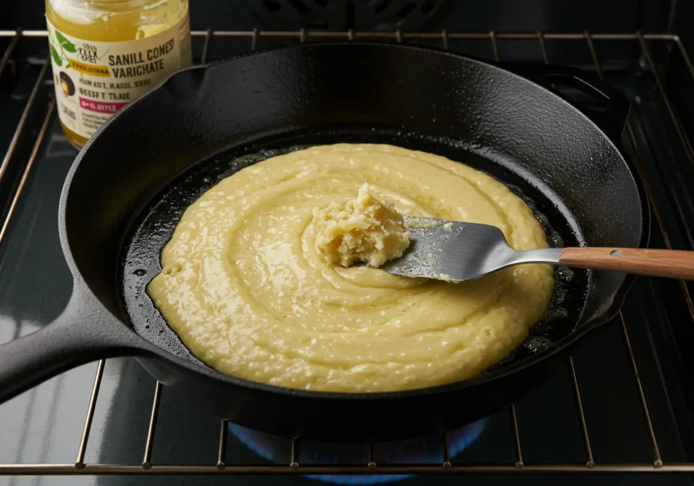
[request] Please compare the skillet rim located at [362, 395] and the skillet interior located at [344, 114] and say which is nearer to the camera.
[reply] skillet rim
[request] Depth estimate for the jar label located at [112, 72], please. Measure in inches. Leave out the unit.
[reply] 23.5
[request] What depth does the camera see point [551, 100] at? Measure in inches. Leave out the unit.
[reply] 24.3
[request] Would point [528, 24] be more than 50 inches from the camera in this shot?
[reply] nope
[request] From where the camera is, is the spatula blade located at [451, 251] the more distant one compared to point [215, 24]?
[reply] nope
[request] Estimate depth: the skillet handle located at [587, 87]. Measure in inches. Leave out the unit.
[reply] 23.7
